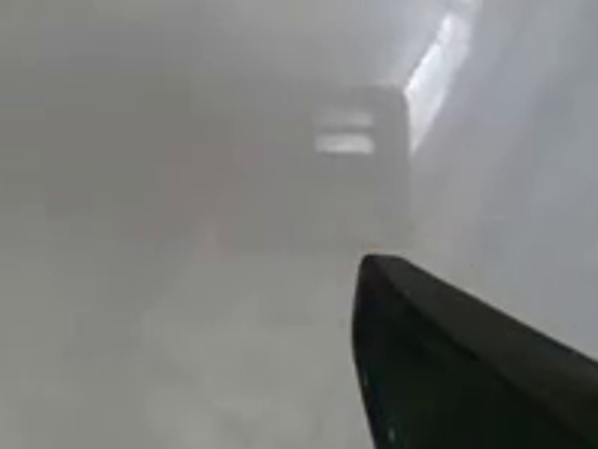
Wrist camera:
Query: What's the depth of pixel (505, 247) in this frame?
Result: Around 19.1 centimeters.
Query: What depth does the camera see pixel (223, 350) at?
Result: I'd say 18.4 centimeters.
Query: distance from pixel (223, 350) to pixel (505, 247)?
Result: About 5.4 centimeters.
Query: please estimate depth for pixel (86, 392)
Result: About 18.1 centimeters.
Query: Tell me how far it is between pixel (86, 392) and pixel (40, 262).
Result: Looks like 2.6 centimeters.
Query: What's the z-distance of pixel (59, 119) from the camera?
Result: Close to 17.1 centimeters.
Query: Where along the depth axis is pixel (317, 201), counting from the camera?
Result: Roughly 18.3 centimeters from the viewpoint.
